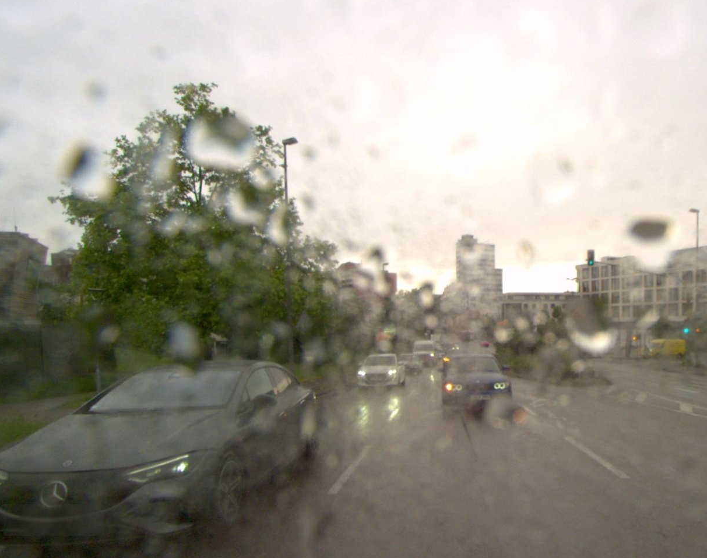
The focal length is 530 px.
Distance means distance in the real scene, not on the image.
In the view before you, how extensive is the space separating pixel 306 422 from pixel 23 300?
24181 mm

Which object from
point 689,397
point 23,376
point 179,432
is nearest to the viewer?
point 179,432

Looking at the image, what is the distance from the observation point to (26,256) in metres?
27.3

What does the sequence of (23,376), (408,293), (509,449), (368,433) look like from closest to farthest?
1. (509,449)
2. (368,433)
3. (23,376)
4. (408,293)

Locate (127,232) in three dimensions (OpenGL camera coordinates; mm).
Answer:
(-10771, 2090, -29957)

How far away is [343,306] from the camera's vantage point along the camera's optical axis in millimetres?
40589

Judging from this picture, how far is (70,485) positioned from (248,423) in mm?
1663

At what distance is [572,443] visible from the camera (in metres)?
8.18

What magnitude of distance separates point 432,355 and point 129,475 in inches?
1740

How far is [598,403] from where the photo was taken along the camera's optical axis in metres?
13.6

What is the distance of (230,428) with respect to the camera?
5.35m

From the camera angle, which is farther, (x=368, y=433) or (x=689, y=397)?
(x=689, y=397)

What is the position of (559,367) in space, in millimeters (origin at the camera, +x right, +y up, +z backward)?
(8431, -3559, -20114)

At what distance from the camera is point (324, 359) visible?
3199 cm

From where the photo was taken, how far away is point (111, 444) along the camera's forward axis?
4925mm

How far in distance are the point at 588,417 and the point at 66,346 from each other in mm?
33081

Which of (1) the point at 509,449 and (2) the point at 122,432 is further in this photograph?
(1) the point at 509,449

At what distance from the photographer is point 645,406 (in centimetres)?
1251

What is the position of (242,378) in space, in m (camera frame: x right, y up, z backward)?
(-1.18, -1.16, -6.28)

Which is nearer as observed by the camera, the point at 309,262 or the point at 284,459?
the point at 284,459

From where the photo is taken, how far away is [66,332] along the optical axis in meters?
35.7

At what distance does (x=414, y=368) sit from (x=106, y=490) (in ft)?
97.0

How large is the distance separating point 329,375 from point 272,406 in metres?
18.2
